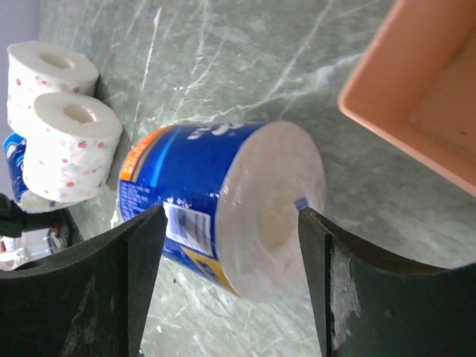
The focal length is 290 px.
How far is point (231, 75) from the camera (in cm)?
26.3
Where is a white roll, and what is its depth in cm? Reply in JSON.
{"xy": [71, 146], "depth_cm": 35.4}
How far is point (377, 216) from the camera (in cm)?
18.5
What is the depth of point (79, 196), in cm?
41.3
